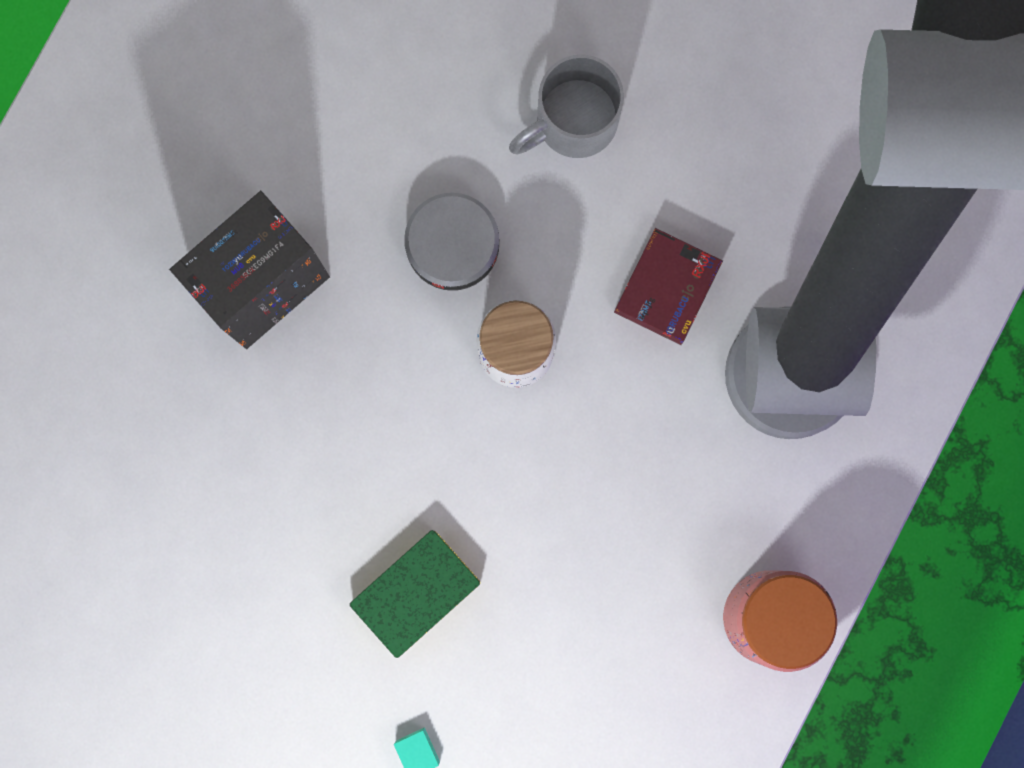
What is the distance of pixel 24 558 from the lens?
174.3 centimetres

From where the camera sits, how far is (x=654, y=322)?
1.737 metres

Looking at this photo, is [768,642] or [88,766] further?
[88,766]

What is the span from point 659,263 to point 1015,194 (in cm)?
33.6

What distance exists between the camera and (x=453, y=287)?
5.714ft

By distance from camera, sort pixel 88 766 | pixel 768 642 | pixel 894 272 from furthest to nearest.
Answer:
pixel 88 766 > pixel 768 642 > pixel 894 272

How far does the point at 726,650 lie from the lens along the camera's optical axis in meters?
1.737

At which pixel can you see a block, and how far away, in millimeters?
(417, 750), 1692 millimeters

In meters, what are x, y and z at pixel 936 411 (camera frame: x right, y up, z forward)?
(0.384, -0.025, 1.756)

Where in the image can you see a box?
(251, 271)

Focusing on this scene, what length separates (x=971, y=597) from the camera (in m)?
2.499

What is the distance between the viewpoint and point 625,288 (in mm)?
1740

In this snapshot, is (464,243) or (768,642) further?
(464,243)

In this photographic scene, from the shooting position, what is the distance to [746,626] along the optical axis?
1.607 metres

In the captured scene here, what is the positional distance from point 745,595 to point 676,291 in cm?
28.7

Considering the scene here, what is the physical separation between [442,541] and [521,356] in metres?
0.184

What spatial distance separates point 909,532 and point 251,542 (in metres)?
1.068

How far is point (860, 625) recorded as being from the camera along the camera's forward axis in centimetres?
249.5

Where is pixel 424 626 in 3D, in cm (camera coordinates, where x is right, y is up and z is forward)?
(-7.7, -21.2, 169.9)
